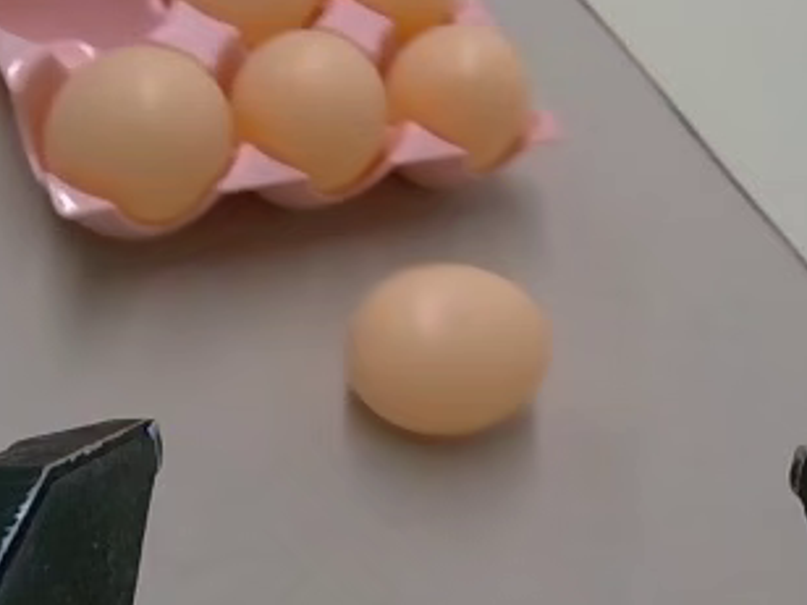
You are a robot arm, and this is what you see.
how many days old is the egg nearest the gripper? can't tell from a photo
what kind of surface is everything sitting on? a plain grey, smooth flat surface
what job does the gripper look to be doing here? probably picking up or placing an egg
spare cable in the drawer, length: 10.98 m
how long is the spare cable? 10.98 m
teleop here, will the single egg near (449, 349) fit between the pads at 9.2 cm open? Yes.
